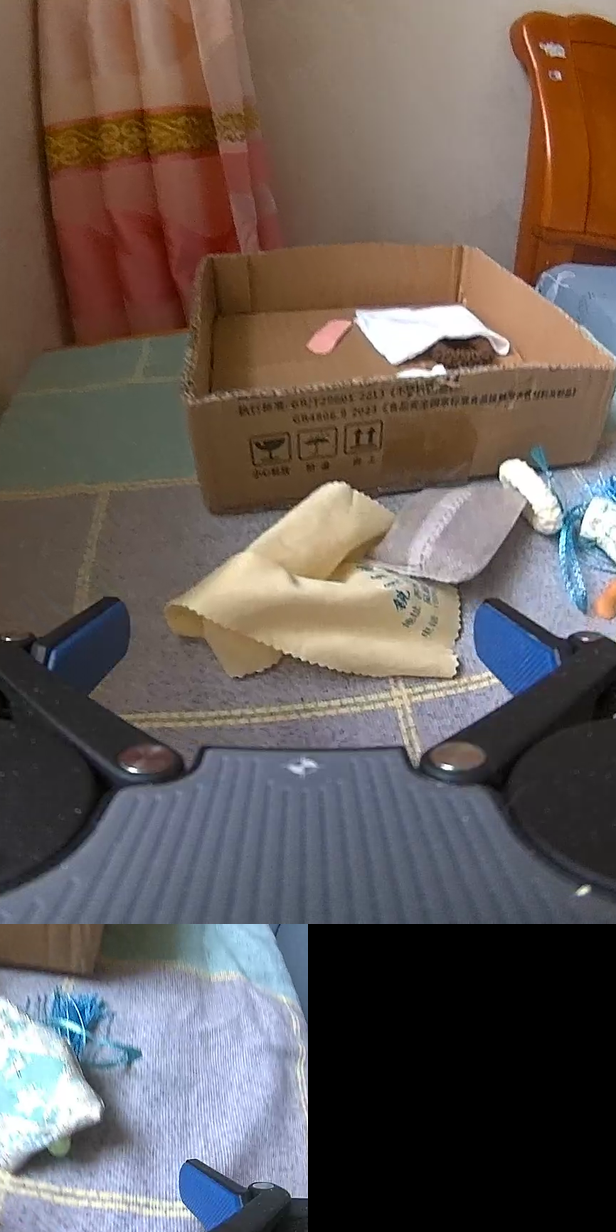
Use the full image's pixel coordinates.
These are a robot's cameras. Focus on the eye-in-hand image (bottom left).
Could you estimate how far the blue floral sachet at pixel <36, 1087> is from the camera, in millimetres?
152 millimetres
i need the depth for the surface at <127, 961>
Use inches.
9.6 inches
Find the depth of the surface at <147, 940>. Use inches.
10.3 inches
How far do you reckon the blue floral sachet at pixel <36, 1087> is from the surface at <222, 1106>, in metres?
0.090 metres
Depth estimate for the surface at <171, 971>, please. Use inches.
9.7 inches
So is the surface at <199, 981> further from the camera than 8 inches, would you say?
yep
